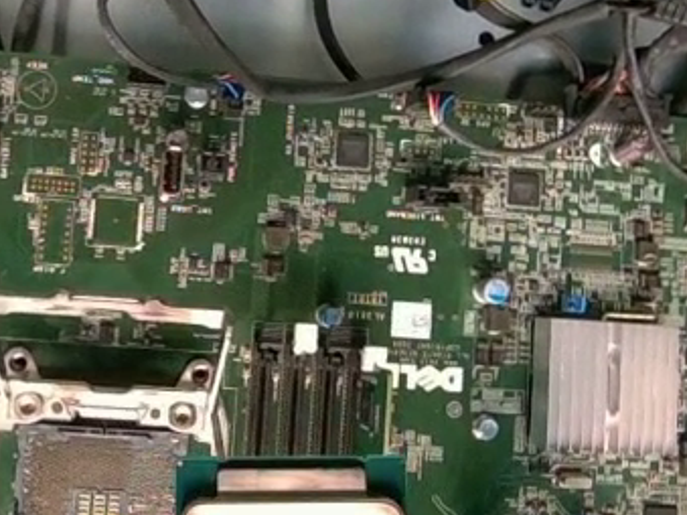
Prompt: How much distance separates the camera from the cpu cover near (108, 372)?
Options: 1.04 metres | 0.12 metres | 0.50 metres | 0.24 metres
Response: 0.24 metres

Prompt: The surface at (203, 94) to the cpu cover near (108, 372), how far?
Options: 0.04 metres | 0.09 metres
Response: 0.09 metres

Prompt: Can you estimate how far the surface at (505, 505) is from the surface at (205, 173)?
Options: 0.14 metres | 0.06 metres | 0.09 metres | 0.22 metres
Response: 0.14 metres

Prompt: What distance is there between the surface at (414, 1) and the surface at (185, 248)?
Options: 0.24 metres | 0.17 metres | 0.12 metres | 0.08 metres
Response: 0.12 metres

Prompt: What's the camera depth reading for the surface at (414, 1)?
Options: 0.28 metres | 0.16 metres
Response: 0.28 metres

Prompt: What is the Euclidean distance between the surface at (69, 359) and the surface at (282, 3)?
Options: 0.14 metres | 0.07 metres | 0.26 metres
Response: 0.14 metres

